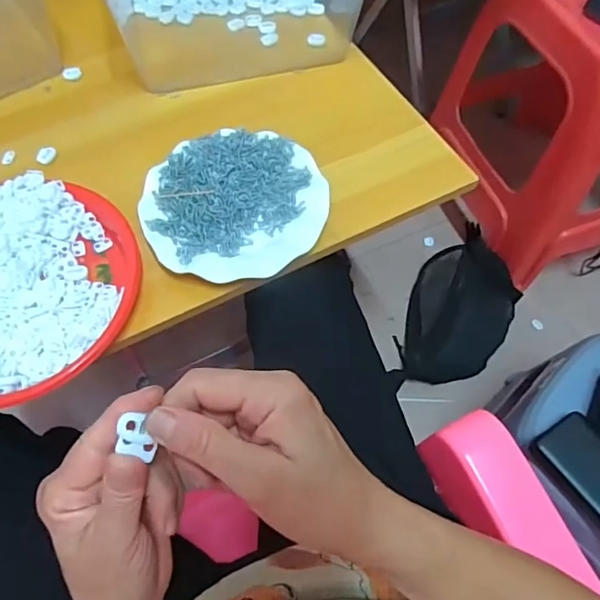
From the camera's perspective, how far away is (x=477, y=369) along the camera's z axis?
96.4cm

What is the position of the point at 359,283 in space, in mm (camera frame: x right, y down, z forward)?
(116, -32, 1055)

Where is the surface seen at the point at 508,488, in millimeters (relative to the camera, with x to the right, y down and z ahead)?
(162, 149, 422)

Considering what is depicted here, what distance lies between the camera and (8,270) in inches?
18.40

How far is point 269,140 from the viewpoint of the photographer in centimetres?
55.0

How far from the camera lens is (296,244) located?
0.51m

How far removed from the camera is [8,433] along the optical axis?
542mm

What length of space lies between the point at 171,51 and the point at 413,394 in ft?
2.21

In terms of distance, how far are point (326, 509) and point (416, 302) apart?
0.83 meters

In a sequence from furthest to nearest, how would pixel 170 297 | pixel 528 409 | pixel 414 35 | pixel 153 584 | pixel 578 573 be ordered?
pixel 414 35 > pixel 528 409 > pixel 170 297 > pixel 578 573 > pixel 153 584

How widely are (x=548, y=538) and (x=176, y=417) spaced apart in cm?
32.5

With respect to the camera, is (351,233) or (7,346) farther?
(351,233)

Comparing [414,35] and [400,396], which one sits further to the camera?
[414,35]

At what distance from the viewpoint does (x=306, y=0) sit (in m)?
0.69

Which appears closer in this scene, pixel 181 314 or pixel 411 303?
pixel 181 314

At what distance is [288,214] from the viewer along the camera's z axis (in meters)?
0.53

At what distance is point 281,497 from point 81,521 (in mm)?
105

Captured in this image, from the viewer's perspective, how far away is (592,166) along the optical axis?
2.696ft

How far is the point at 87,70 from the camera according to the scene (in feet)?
2.05

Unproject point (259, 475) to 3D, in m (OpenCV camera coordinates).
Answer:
(-0.018, 0.078, 0.231)

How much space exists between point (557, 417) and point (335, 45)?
1.713ft

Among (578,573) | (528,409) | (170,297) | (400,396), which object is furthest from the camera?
(400,396)

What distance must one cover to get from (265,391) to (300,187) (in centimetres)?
33.0
